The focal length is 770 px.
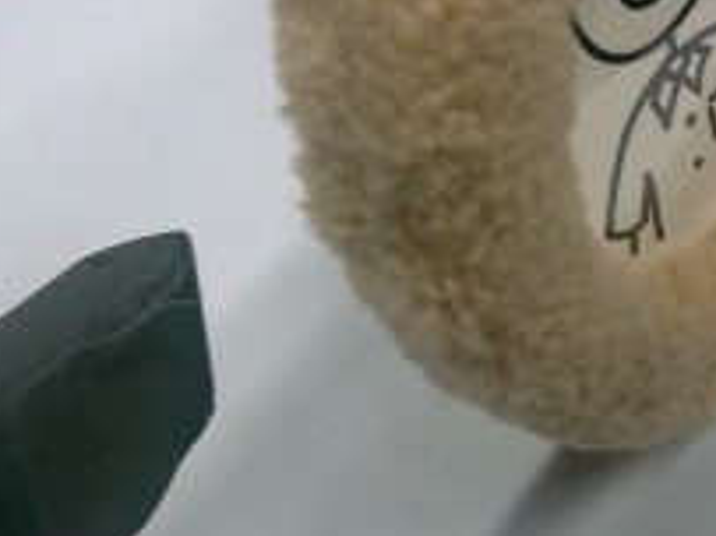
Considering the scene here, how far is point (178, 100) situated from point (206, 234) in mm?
58

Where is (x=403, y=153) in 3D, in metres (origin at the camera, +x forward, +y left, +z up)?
(0.085, -0.005, 0.012)

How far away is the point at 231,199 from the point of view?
0.671 ft

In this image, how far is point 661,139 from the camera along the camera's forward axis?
131mm

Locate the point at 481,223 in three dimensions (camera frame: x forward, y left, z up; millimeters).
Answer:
(88, -14, 5)

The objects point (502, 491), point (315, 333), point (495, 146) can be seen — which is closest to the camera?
point (495, 146)

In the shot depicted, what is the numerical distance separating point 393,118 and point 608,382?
53 millimetres

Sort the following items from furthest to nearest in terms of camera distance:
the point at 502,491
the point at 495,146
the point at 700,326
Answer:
the point at 502,491 > the point at 700,326 > the point at 495,146

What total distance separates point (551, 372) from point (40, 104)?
0.659ft

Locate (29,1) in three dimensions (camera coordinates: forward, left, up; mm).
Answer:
(292, 111, 92)

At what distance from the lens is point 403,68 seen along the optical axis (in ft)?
0.268

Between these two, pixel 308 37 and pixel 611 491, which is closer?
pixel 308 37

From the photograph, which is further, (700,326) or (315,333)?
(315,333)

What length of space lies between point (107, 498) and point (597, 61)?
0.299ft

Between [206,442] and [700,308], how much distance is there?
0.327ft

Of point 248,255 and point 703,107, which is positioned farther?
point 248,255

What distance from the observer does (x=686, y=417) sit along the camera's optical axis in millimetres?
121

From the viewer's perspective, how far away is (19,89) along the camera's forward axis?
25.8cm

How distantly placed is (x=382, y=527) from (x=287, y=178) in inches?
3.86

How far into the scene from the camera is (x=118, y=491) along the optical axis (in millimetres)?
79

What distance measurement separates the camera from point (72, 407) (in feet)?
0.239

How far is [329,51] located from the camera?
8.8 centimetres

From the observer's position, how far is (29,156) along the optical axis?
23.5 centimetres
